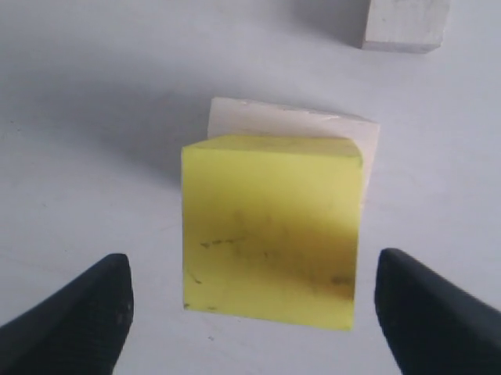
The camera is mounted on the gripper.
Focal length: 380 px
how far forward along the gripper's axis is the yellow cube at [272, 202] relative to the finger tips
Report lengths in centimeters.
I'd say 1.5 centimeters.

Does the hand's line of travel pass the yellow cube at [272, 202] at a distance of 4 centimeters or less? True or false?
True.

